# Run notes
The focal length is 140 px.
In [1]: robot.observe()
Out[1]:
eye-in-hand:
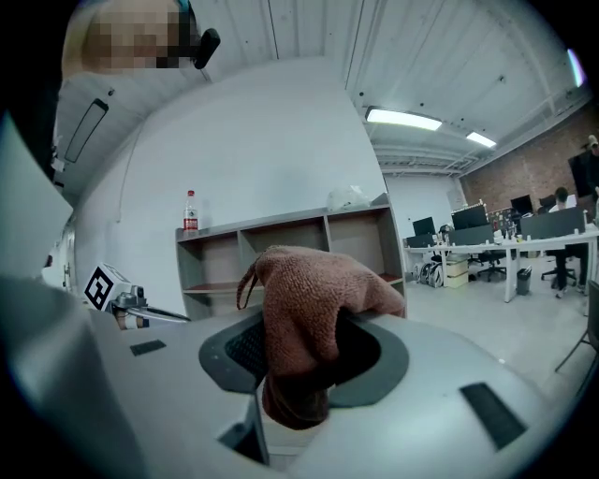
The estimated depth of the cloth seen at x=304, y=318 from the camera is 7.3 cm.
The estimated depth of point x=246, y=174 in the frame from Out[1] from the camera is 64.1 cm.
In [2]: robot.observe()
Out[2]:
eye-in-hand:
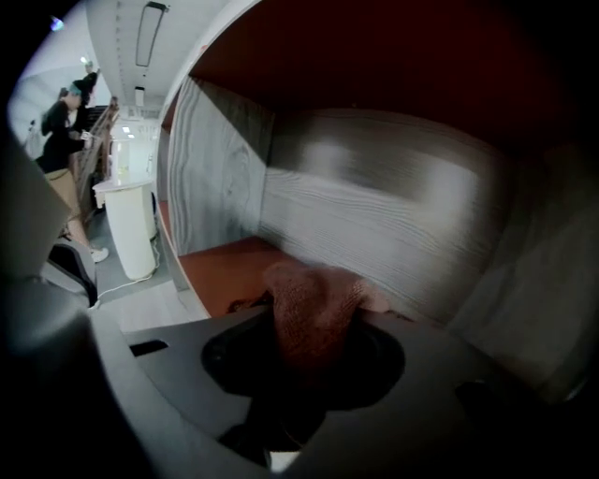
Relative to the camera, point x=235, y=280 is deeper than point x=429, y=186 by 4.1 cm.
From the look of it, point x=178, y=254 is 14.1 cm from the camera.
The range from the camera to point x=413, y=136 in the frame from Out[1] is 189.7 cm.
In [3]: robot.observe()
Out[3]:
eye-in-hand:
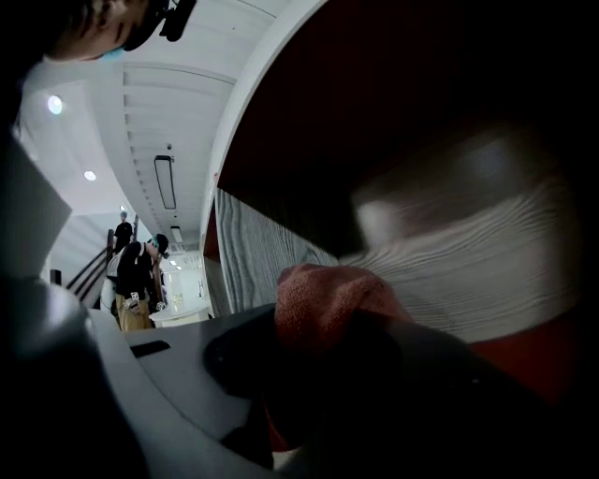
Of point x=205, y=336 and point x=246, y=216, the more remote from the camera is point x=246, y=216.
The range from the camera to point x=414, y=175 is 10.7 cm.
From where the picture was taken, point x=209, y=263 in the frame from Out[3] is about 34.5 cm away.
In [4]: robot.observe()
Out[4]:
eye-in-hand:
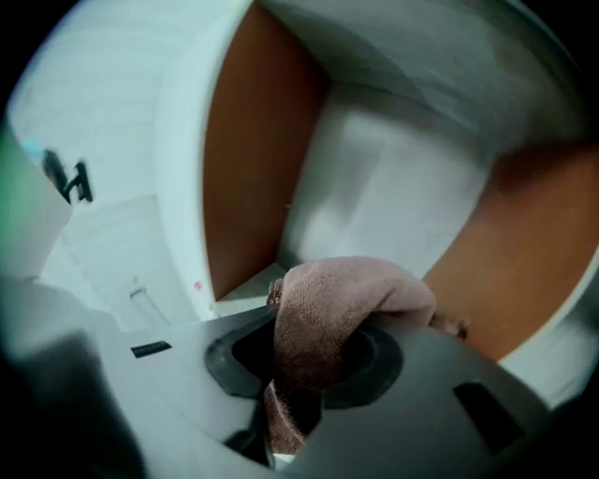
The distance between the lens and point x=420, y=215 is 12.9 cm.
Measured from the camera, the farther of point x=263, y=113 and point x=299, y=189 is point x=299, y=189.
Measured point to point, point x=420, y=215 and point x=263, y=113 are 18.2 cm apart.
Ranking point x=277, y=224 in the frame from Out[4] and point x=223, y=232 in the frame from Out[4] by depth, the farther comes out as point x=277, y=224 in the frame from Out[4].
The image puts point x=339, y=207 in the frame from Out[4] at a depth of 17.5 cm.
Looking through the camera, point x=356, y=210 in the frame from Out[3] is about 15.7 cm away.
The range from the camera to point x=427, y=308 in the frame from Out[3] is 10.1 cm.
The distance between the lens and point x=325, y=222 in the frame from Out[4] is 19.2 cm.
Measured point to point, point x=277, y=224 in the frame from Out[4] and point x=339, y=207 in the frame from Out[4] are 9.1 cm apart.
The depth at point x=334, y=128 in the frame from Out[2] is 13.6 cm.
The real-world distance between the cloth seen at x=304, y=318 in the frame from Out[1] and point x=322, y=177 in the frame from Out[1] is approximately 64.9 cm.
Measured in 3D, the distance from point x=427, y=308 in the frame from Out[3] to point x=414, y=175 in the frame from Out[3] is 12.8 cm.
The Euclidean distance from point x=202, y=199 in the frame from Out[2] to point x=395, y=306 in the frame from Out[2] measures 26.0 cm.
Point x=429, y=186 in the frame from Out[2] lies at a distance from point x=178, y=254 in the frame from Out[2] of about 28.2 cm.
